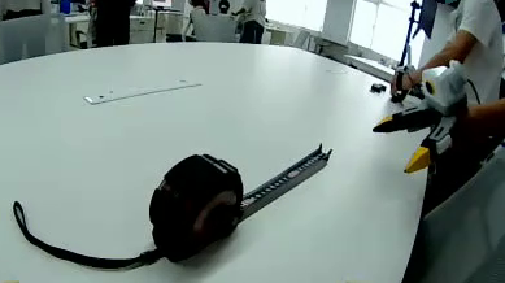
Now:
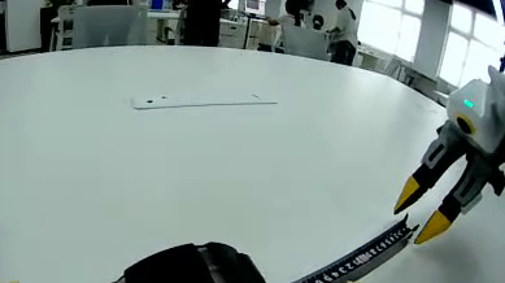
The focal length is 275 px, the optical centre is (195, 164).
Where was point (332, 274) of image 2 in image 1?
[275, 184]
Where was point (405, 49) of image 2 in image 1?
[313, 21]
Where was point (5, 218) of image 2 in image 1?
[24, 198]
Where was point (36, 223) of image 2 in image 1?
[54, 194]
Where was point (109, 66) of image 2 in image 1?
[49, 73]
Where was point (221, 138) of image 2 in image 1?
[167, 115]
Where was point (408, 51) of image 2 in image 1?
[316, 22]
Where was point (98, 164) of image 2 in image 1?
[82, 146]
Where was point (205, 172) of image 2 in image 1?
[165, 138]
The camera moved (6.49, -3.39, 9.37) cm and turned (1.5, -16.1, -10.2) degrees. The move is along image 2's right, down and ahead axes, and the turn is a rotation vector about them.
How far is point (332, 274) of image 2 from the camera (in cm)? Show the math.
In image 1: (275, 184)
Lens distortion: too large to triangulate
Depth ≈ 19.8 cm
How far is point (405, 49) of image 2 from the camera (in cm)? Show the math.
In image 1: (313, 21)
Lens distortion: too large to triangulate
Depth ≈ 425.6 cm
